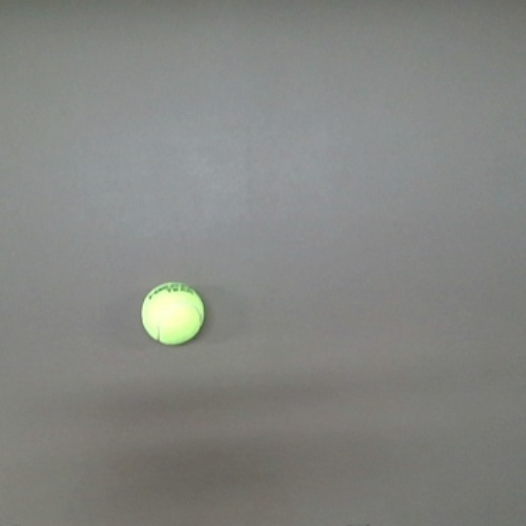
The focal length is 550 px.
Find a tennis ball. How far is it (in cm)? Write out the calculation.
Position in the image: (174, 307)
Edge pixels: (142, 313), (204, 313)
Span in the image = 204 - 142 = 62 px
Actual span ≈ 6.6 cm
Distance from the camera = focal length * actual span / span in the image = 550 * 6.6 / 62 = 58.5 cm
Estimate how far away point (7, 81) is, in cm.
59.5
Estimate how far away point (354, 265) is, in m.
0.61
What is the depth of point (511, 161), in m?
0.59
